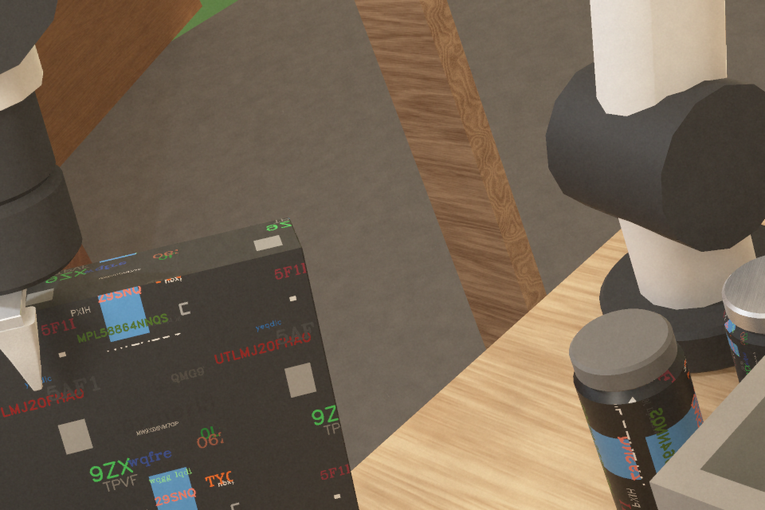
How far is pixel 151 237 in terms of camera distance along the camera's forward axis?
145.40 inches

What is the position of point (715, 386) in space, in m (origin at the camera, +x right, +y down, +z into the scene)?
(0.220, 0.086, 0.828)

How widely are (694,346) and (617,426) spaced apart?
18.0 cm

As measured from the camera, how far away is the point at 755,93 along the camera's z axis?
0.777 meters

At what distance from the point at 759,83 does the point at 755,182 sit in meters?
2.545

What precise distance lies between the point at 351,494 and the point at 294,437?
0.161 ft

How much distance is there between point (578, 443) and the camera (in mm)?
827

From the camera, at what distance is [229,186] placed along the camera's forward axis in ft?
12.510

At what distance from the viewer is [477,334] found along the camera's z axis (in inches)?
105.97

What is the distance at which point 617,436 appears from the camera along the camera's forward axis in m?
0.676

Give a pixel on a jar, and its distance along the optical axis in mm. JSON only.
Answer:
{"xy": [633, 398], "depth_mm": 659}

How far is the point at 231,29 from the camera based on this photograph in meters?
5.160

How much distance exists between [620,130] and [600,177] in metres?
0.036

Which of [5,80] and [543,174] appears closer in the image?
[5,80]

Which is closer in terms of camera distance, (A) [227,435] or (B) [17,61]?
(B) [17,61]

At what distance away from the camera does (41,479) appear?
25.94 inches

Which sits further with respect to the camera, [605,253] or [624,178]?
[605,253]

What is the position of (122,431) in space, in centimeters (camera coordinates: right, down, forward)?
(-13.7, 9.3, 65.9)
